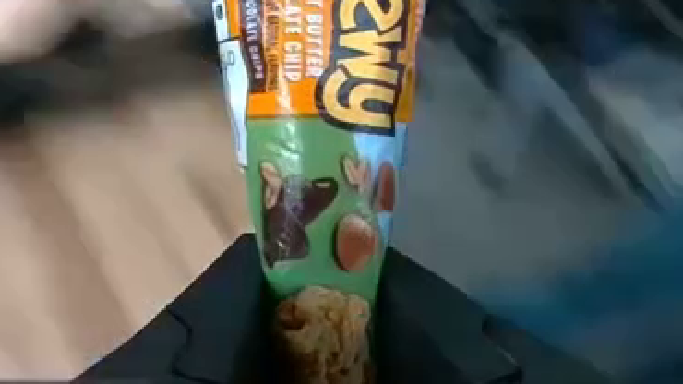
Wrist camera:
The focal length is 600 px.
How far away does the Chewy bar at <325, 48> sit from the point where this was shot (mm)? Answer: Around 85 mm.
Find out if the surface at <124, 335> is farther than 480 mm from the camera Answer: no
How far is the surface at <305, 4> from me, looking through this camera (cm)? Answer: 8.6 cm, roughly.
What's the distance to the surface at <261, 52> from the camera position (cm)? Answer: Close to 8.5 cm.
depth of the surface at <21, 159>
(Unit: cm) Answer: Estimated at 42.6 cm.
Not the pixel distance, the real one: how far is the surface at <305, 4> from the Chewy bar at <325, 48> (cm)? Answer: 0.7 cm
